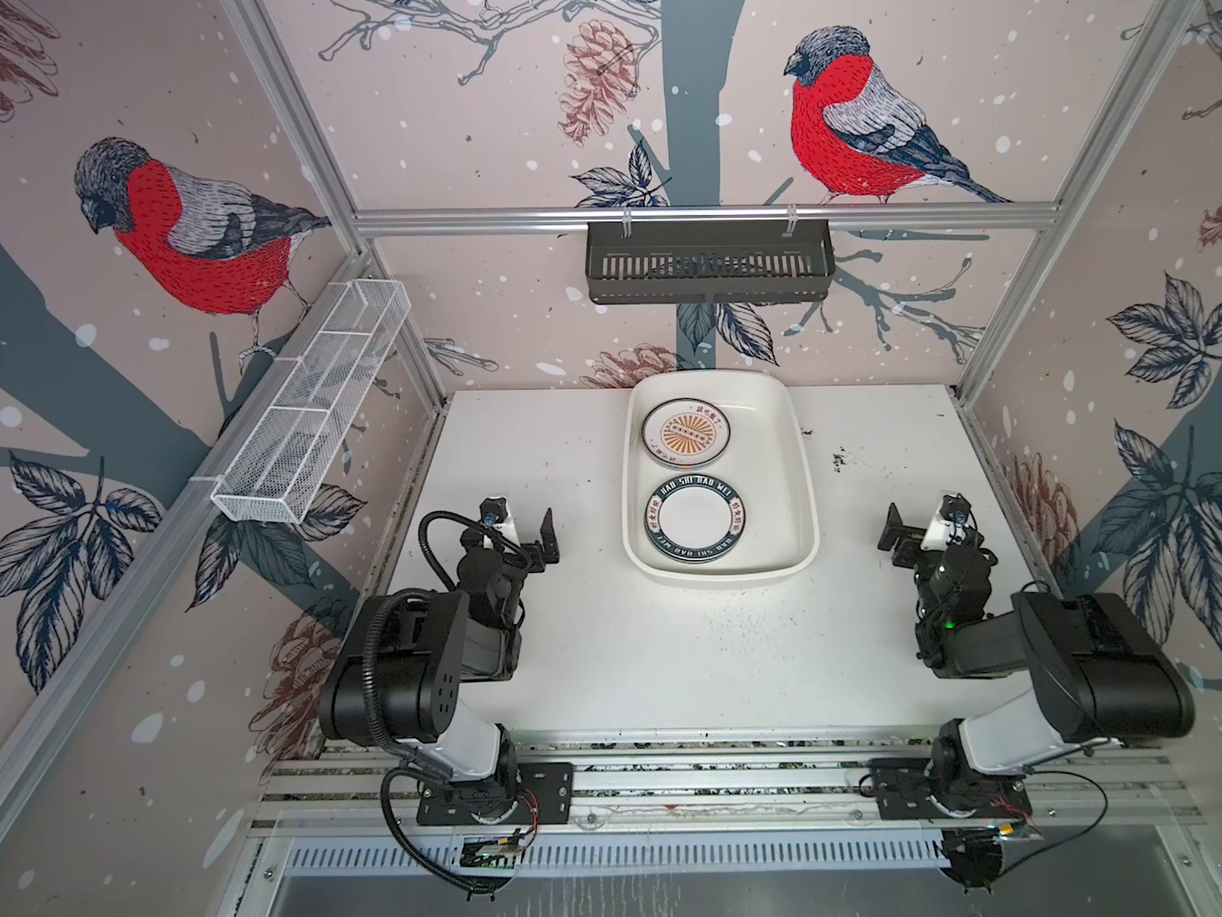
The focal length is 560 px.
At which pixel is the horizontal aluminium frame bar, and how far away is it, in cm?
(703, 218), 92.7 cm
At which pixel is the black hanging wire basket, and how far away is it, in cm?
(626, 262), 95.6 cm
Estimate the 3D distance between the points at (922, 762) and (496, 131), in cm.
112.0
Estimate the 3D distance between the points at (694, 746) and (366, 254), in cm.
97.1
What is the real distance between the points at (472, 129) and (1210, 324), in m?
1.039
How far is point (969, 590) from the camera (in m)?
0.683
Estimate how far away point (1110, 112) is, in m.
0.814
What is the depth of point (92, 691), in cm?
50.6
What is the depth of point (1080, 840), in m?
0.706
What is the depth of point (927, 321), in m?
1.140
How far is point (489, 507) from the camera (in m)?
0.779
